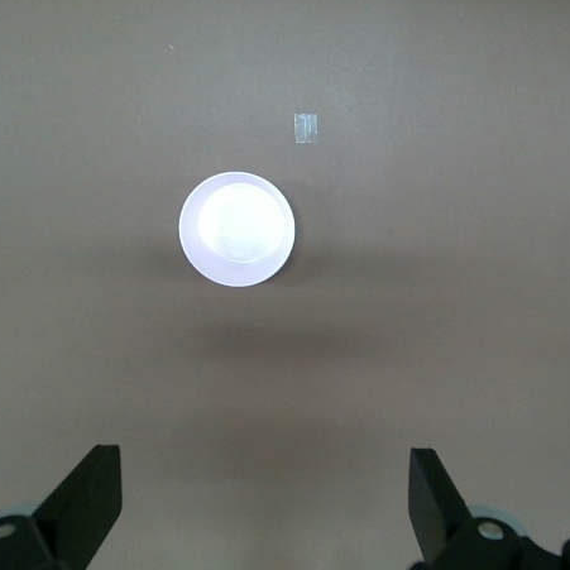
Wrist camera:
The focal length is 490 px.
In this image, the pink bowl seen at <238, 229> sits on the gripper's left.
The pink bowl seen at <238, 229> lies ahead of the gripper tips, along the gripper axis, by 39.0cm.
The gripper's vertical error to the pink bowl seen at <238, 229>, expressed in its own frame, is 7.6cm up.
